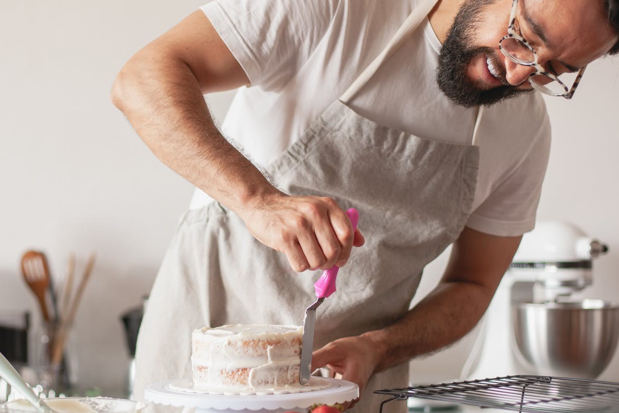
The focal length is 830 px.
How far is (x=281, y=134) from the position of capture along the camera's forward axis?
1.41 metres

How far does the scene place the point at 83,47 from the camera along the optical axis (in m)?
2.49

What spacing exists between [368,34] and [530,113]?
389 millimetres

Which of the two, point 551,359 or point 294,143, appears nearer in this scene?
point 294,143

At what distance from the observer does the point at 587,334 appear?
2.06 m

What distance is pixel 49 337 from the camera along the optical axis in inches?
91.7

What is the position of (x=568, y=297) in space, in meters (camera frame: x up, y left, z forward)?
(-0.24, -0.68, 2.21)

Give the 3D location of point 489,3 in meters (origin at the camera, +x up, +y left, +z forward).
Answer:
(0.32, -0.28, 1.31)

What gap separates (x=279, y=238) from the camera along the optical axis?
40.9 inches

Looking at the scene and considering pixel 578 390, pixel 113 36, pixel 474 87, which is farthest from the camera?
pixel 113 36

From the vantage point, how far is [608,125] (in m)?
2.59

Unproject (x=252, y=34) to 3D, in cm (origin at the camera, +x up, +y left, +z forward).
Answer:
(27, 9, 129)

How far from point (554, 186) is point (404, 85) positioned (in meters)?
1.30

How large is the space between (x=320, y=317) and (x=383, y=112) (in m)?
0.37

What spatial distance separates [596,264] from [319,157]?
1.49 meters

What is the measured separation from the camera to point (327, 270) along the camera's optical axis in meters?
1.10

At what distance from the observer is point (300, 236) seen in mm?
1023

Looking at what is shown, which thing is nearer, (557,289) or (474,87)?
(474,87)

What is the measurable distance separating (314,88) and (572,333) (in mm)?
1047

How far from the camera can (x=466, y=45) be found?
1.34 metres

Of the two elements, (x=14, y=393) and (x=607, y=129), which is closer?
(x=14, y=393)

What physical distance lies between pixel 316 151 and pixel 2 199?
1436 millimetres

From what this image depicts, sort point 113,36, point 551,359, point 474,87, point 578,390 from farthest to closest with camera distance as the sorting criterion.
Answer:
point 113,36, point 551,359, point 474,87, point 578,390
